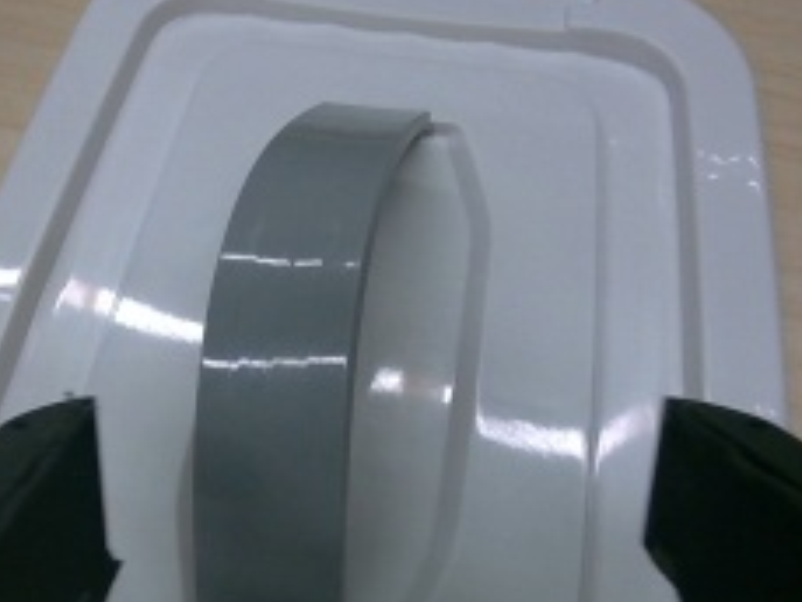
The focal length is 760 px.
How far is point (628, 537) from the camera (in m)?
0.147
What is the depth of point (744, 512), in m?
0.076
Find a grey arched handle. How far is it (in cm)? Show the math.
Location: (271, 428)
Opposite edges: (201, 366), (352, 393)
Size in the image = √((352 − 201)² + (393 − 366)²) = 153 px
True size ≈ 2.4 cm
Depth = focal length × true size ÷ size in the image = 760 × 2.4 ÷ 153 = 11.9 cm
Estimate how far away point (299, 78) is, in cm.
19.2
